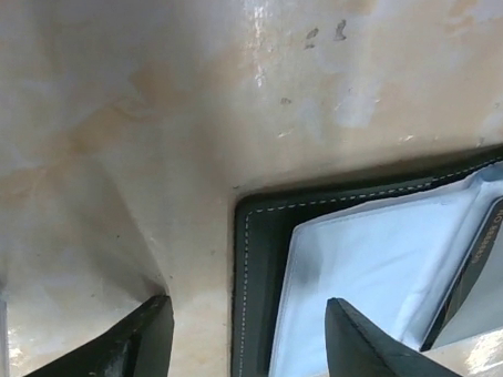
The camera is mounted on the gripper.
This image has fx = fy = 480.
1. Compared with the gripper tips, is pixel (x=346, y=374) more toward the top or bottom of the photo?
bottom
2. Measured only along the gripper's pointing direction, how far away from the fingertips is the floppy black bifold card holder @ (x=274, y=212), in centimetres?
1.0 cm
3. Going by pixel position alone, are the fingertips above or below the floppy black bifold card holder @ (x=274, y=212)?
below
